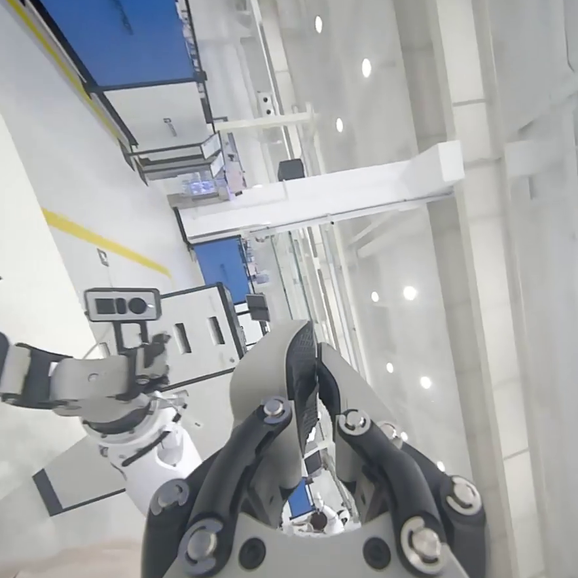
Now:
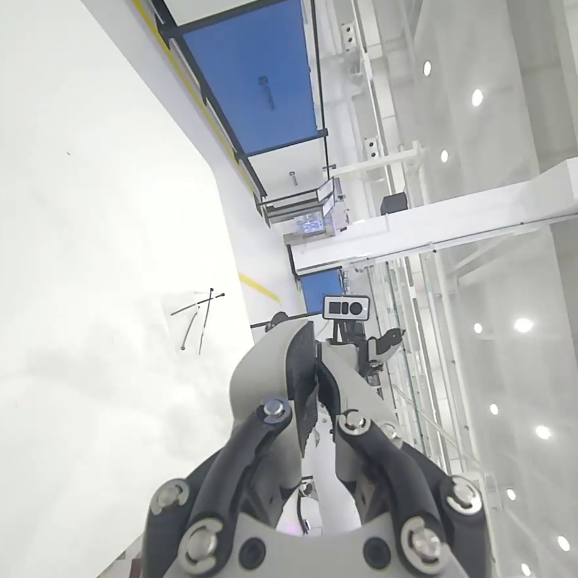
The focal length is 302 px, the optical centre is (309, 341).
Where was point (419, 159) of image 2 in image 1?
[313, 124]
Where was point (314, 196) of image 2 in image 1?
[199, 151]
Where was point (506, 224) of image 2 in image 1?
[390, 199]
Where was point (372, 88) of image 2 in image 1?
[261, 33]
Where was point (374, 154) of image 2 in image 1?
[269, 111]
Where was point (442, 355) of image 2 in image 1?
[344, 323]
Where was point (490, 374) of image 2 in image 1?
[381, 337]
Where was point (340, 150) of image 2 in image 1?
[230, 100]
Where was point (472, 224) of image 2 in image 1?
[362, 197]
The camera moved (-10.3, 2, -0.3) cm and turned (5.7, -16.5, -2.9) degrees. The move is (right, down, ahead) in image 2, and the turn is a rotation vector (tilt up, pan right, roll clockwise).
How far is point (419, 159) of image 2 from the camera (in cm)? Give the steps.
Match in image 1: (313, 124)
Lens distortion: small
Corrected for the turn = (313, 124) rotated by (-5.7, 16.5, 2.9) degrees = (410, 160)
Disparity in x = 410 − 419 = -9 px, too small to triangulate
Depth ≈ 379.4 cm
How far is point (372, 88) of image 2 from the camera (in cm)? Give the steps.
Match in image 1: (261, 33)
Lens distortion: too large to triangulate
Depth ≈ 378.4 cm
